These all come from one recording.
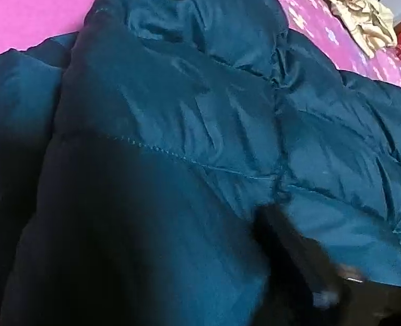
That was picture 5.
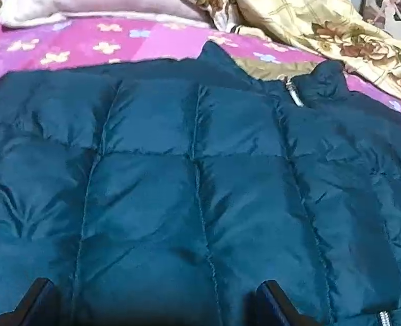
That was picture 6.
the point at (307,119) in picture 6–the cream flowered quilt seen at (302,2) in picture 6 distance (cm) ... 68
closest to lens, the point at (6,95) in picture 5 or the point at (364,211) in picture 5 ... point at (6,95) in picture 5
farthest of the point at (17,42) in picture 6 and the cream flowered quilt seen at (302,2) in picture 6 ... cream flowered quilt seen at (302,2) in picture 6
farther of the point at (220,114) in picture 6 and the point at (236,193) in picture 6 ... point at (220,114) in picture 6
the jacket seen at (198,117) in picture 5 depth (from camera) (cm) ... 11
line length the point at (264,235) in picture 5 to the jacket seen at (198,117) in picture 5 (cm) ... 4
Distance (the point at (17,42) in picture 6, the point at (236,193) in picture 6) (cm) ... 41
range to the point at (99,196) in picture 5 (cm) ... 7
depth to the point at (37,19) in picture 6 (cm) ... 45
